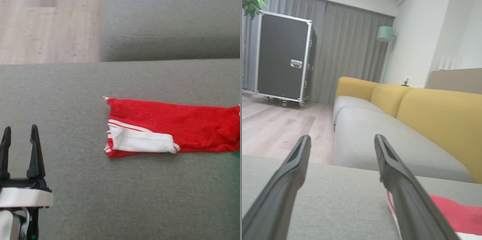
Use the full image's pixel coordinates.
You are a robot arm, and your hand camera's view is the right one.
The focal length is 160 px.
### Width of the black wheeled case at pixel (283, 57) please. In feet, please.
2.4 feet.

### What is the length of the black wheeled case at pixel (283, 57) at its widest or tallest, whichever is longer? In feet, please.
3.9 feet.

